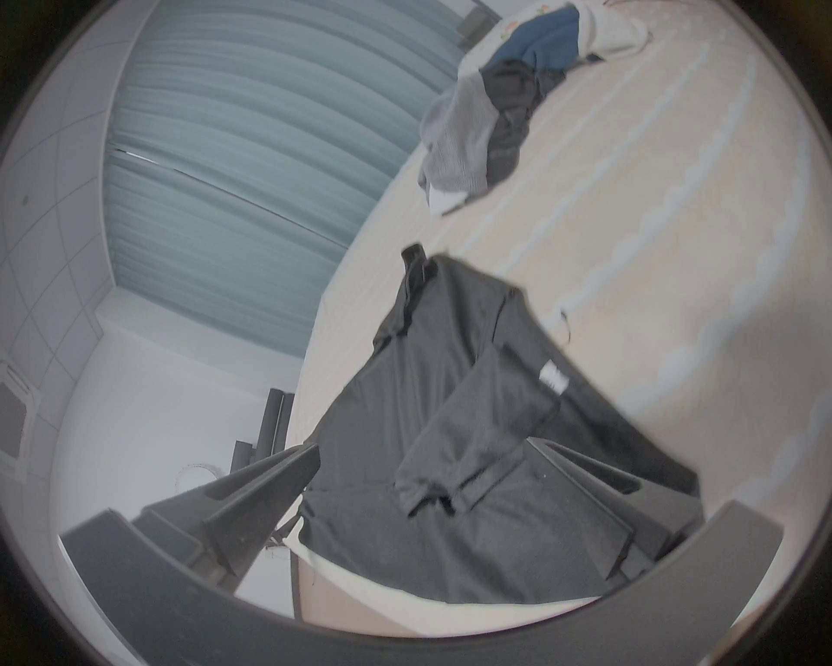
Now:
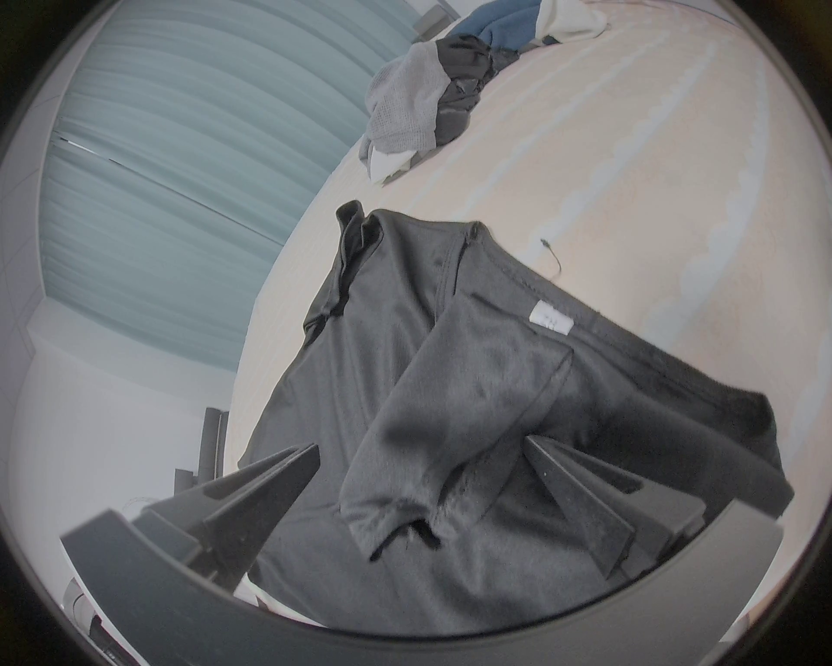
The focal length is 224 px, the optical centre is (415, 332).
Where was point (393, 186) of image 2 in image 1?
[450, 221]
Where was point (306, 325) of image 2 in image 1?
[375, 341]
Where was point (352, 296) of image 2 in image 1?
[415, 322]
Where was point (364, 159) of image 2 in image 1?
[423, 185]
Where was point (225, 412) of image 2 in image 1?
[289, 395]
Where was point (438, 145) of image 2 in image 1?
[490, 184]
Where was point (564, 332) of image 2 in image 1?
[560, 391]
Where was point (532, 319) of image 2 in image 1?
[541, 374]
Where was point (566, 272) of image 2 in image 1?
[574, 341]
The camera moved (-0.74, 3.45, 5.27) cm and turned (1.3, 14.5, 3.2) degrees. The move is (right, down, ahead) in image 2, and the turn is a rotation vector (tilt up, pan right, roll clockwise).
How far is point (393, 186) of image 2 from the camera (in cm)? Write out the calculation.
In image 1: (450, 221)
Lens distortion: too large to triangulate
Depth ≈ 27.3 cm
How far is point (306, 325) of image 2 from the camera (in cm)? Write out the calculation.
In image 1: (375, 341)
Lens distortion: small
Without the rotation = (375, 341) rotated by (-1.3, -14.5, -3.2) degrees = (313, 351)
Shift in y = 351 - 325 = 26 px
Pixels from centre = 351 - 332 = 19 px
Depth = (focal length · move down - pixels from centre · move ahead) / shift = (224 · 3.45 - 19 · 5.27) / 26 = (772.8 - 100.13) / 26 = 672.67 / 26 = 25.9 cm
